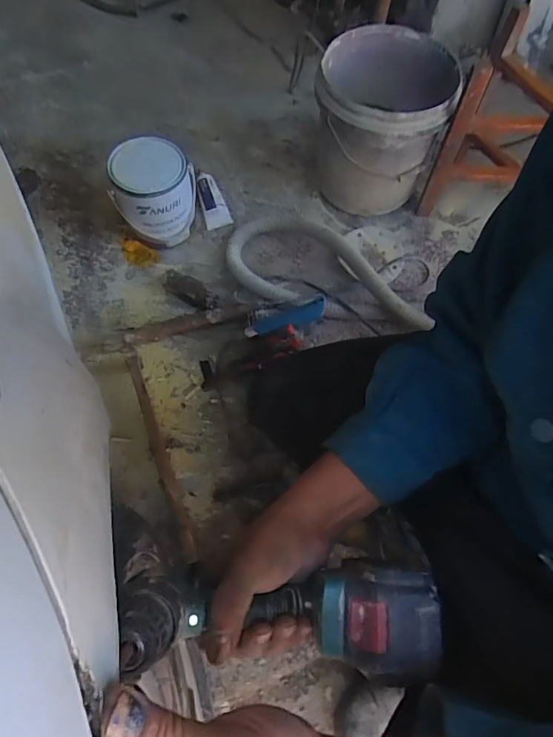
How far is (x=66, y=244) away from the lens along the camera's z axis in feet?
3.33

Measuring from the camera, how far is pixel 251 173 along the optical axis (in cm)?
109.5

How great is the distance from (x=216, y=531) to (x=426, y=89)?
95.0cm

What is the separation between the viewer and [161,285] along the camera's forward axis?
3.198ft

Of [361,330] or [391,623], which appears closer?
[391,623]

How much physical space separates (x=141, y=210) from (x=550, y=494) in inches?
32.95

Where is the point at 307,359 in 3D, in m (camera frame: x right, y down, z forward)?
(0.044, -0.012, 0.680)

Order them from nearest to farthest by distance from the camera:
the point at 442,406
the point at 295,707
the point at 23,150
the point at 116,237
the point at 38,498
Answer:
the point at 38,498, the point at 442,406, the point at 295,707, the point at 116,237, the point at 23,150

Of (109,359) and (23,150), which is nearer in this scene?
(109,359)

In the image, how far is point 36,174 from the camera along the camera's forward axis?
3.584ft

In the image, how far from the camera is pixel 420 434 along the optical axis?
16.74 inches

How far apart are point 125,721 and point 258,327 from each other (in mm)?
715

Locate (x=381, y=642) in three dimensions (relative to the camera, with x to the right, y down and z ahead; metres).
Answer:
(0.073, 0.192, 0.336)

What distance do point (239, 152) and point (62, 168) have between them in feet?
1.35

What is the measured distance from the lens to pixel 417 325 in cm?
92.9

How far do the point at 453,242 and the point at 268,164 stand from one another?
17.98 inches

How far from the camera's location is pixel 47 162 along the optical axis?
1.12m

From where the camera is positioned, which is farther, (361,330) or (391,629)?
(361,330)

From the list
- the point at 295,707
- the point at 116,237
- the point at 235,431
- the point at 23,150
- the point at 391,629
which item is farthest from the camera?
the point at 23,150

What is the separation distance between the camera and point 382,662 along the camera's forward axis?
33.1 centimetres

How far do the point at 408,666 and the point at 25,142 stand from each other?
1.28 m

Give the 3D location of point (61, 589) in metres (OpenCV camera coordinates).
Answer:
(-0.085, 0.087, 0.189)

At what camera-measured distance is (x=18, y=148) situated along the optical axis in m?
1.13
